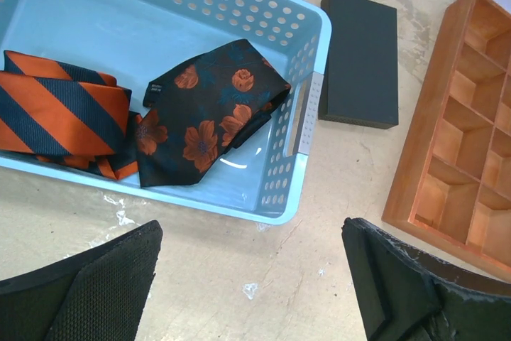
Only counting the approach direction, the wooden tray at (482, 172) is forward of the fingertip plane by 7.0 inches.
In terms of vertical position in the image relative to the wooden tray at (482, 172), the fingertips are further down.
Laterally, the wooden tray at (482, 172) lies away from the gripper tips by 10.8 inches to the right.
